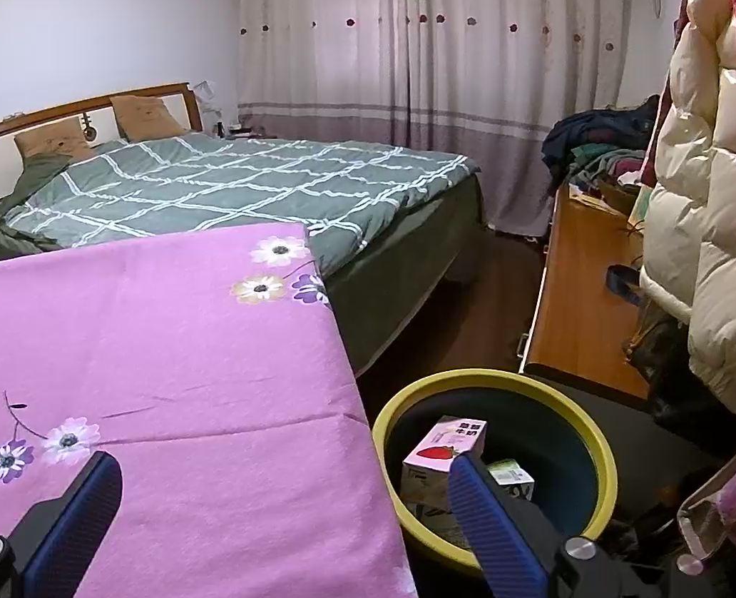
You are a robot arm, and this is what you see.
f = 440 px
Guess how far the purple floral cloth at (160, 387) is from the lens. (Unit: centimeters) Number only.
=> 33.7
What is the distance between the wooden desk at (583, 300) and the small green-and-white carton at (513, 479), measured point to point in centimeters? Number only.
=> 64.4
Which one is farther, camera-wise: the wooden desk at (583, 300) or the yellow-rimmed dark bin at (598, 444)?
=> wooden desk
what is the distance from camera to the spot at (0, 155) minus the distance to the pink-and-white strawberry milk carton at (441, 452)
(Unit: centimeters) Number only.
=> 132.7
Can you tell how far the small green-and-white carton at (513, 479) is from the camera in centimeters? Number only.
=> 40.1
What depth would a depth sensor at the camera report for the spot at (466, 332) in centimeters? Number only.
=> 192.3
Is the spot at (173, 464) more than 58 cm from where the picture was taken?
=> no
Between the pink-and-white strawberry milk carton at (441, 452) and the purple floral cloth at (160, 387), what's the distance in centimeters? Number only.
=> 25.4
